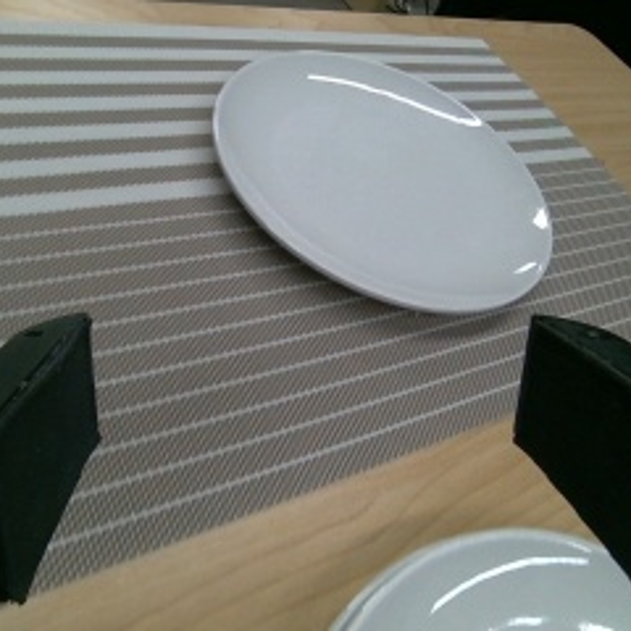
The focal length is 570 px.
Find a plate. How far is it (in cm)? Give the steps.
Position in the image: (377, 172)
Endpoints: (225, 88), (541, 277)
Size in the image = √((541 - 225)² + (277 - 88)²) = 368 px
Physical size ≈ 19.8 cm
Depth = focal length × physical size / size in the image = 570 × 19.8 / 368 = 30.7 cm
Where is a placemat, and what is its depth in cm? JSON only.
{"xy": [98, 237], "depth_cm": 25.3}
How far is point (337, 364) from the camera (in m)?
0.251
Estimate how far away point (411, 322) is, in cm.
27.8
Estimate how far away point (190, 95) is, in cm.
33.0
